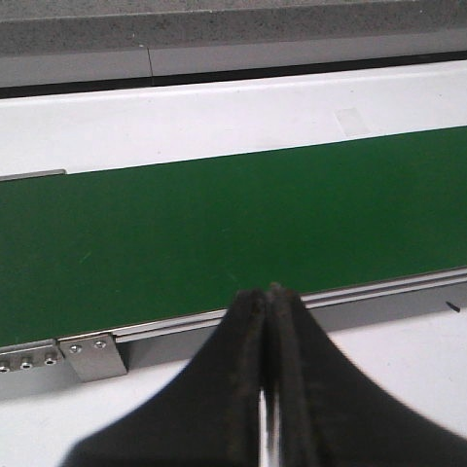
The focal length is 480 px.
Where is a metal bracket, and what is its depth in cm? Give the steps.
Position in the image: (93, 355)
Edges: (68, 361), (118, 352)
Size in pixels = sqrt((118 - 68)^2 + (361 - 352)^2) = 51 px
Real size ≈ 3.4 cm
Depth = focal length * real size / size in pixels = 480 * 3.4 / 51 = 32.0 cm
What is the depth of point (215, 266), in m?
0.352
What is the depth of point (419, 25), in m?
0.593
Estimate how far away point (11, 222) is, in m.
0.370
